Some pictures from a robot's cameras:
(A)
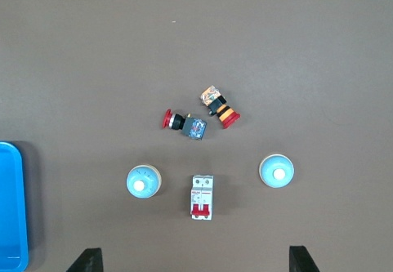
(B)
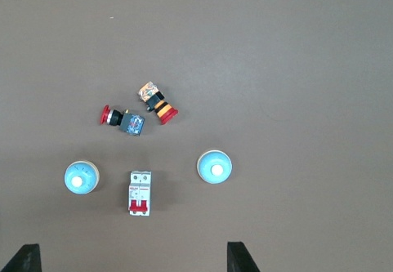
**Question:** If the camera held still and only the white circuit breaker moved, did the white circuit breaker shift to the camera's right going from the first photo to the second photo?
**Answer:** No

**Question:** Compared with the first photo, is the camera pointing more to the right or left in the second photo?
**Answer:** Right

